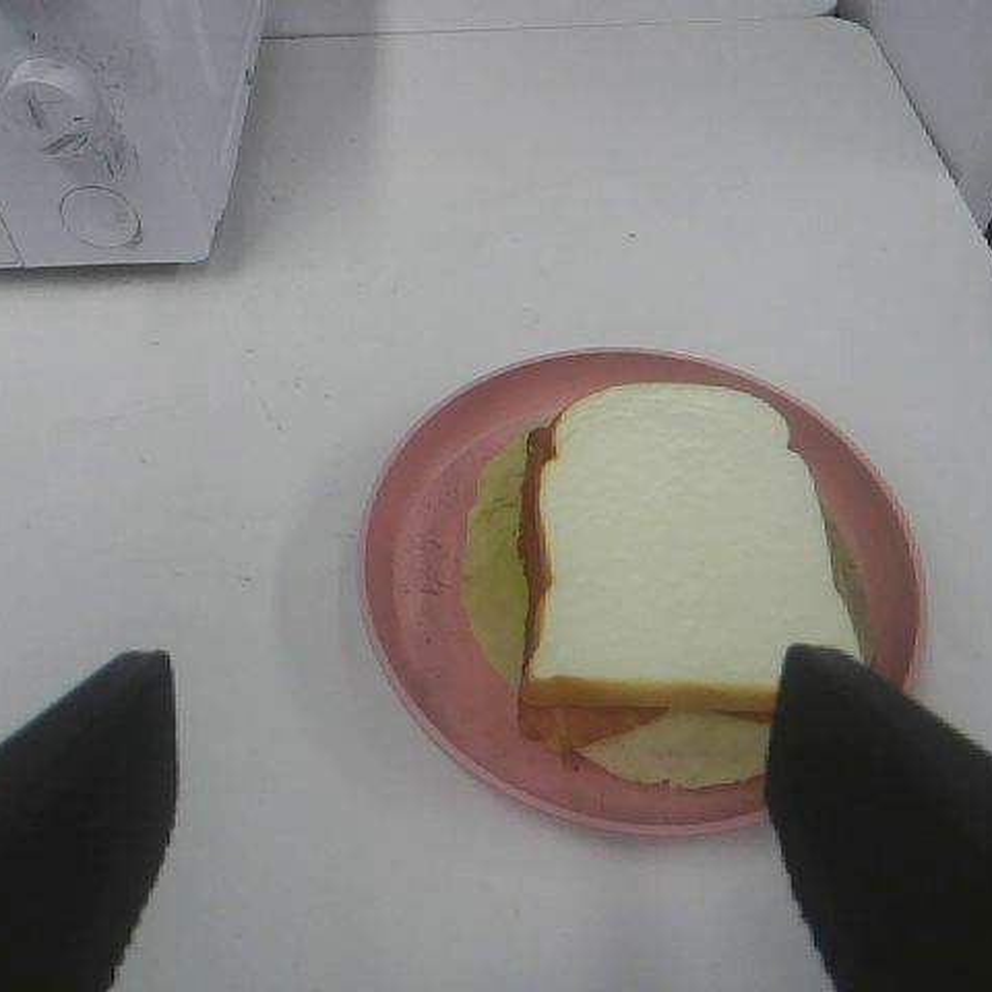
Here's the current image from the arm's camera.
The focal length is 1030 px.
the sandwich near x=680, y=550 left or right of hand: Right
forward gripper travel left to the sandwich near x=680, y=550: 223 mm
